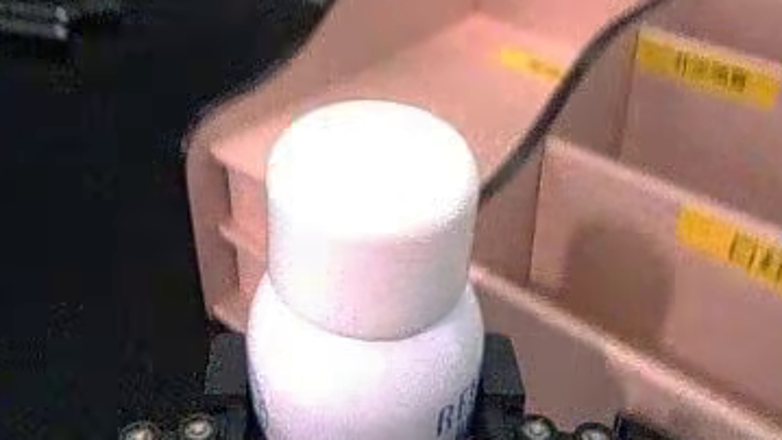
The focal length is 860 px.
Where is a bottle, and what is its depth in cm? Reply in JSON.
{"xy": [362, 338], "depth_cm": 12.8}
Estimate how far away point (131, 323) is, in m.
0.366
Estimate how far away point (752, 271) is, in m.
0.246
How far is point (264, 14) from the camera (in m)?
0.652
